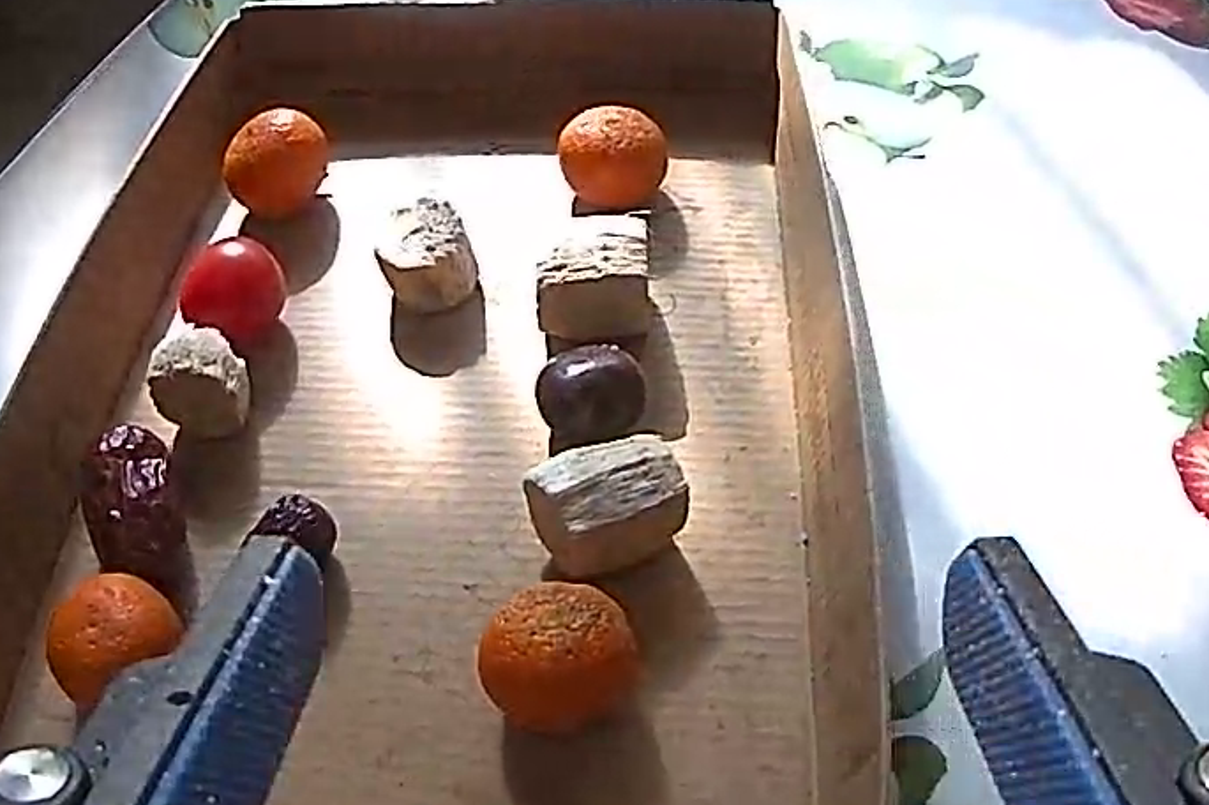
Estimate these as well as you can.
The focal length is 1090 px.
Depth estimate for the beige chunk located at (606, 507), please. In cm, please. approximately 23.1 centimeters
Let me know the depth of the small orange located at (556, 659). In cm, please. approximately 20.5 centimeters
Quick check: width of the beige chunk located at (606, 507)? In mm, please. approximately 35 millimeters
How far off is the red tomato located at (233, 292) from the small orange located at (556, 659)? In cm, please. approximately 14.5 centimeters
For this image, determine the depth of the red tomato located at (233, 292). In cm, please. approximately 28.7 centimeters
